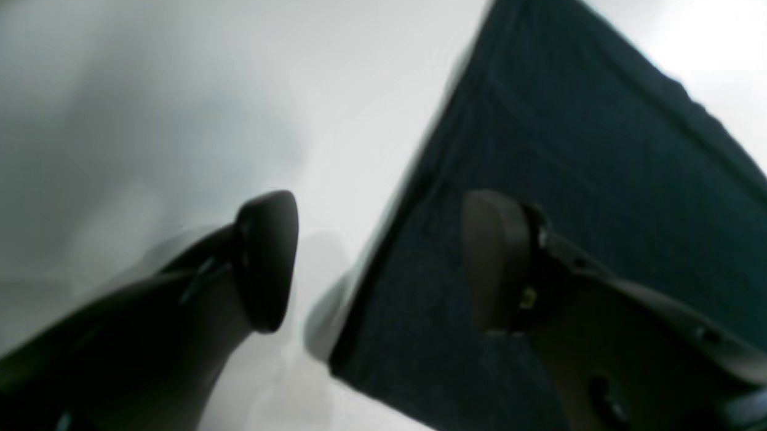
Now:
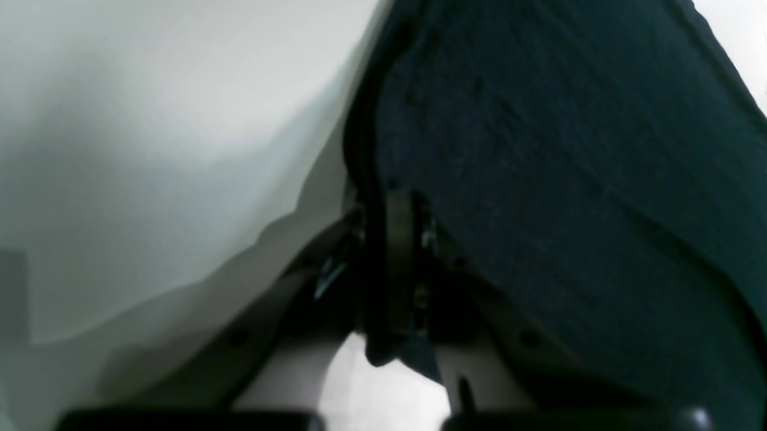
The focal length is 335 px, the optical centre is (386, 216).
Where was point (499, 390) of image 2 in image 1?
on the gripper
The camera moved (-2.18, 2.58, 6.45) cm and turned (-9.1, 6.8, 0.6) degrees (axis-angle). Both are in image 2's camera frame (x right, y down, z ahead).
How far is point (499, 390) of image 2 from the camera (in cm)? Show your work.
In image 1: it moves with the camera, so can't triangulate
Depth ≈ 6.0 cm
